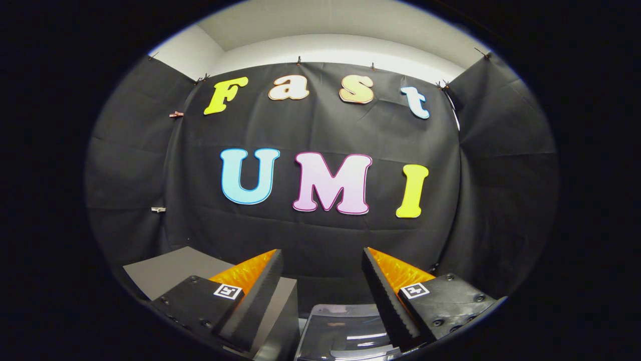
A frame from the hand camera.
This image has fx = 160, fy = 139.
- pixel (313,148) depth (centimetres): 73.6
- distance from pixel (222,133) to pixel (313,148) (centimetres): 51.0
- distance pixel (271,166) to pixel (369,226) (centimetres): 56.4
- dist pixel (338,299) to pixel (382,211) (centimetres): 65.8
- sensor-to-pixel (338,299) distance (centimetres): 75.4
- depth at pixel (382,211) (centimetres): 75.3
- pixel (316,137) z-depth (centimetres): 73.6
